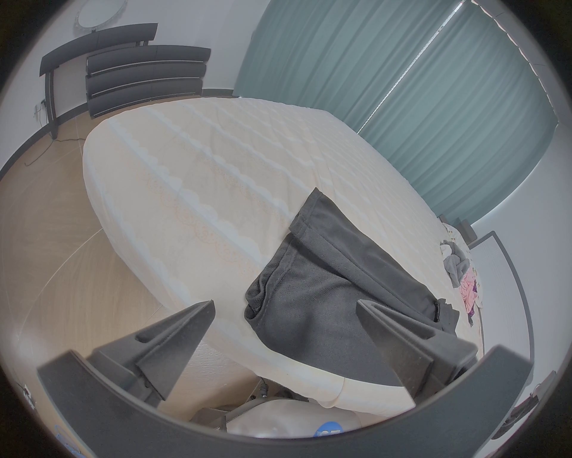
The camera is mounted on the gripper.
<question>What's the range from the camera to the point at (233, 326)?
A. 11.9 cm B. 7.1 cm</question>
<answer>A</answer>
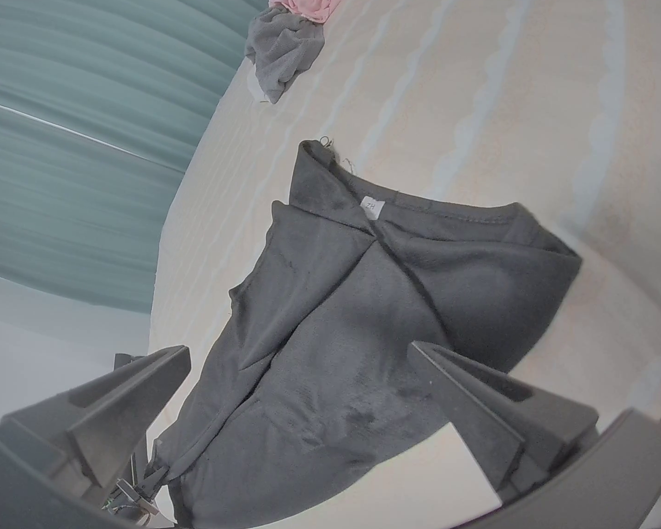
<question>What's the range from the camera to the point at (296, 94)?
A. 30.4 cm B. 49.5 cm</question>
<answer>A</answer>
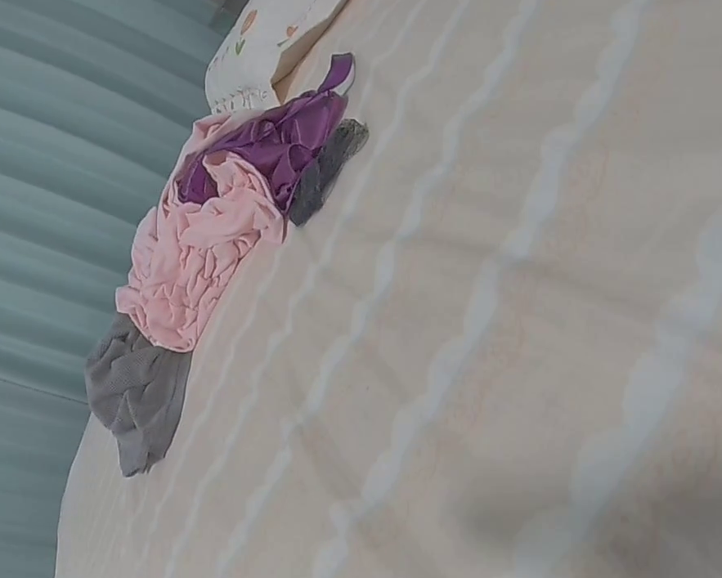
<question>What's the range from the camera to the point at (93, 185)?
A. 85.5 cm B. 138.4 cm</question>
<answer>B</answer>
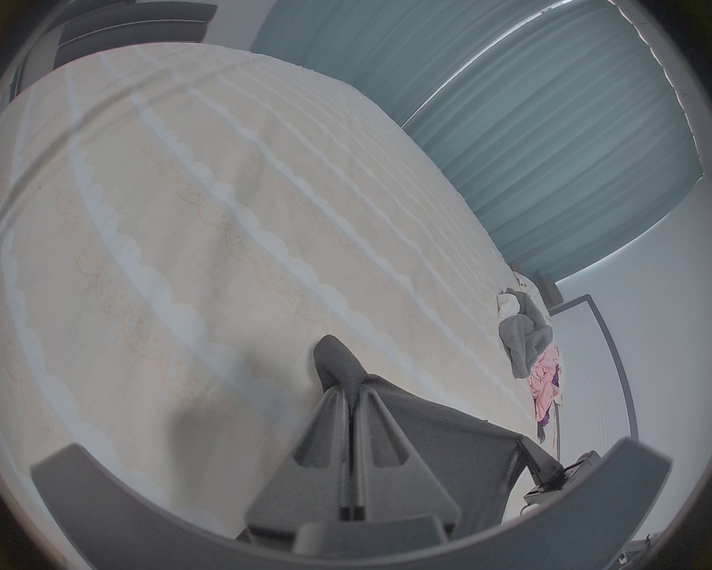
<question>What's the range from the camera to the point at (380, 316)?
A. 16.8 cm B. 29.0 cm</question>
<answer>A</answer>
